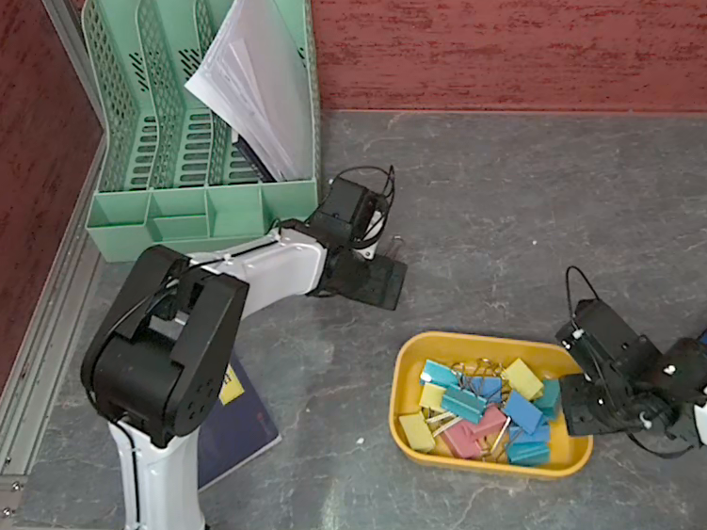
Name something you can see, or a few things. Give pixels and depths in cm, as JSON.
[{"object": "white paper stack", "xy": [257, 76], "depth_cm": 96.1}]
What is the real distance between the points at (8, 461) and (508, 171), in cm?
82.8
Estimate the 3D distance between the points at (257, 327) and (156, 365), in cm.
45.4
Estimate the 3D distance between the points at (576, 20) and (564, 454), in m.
0.663
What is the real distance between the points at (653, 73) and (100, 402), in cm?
101.8
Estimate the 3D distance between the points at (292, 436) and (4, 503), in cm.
35.9
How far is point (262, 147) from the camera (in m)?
0.984
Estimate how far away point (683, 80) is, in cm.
121.3
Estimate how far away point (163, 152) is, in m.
1.094
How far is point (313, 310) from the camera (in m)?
0.983
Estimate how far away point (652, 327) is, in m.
0.984
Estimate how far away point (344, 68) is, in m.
1.191
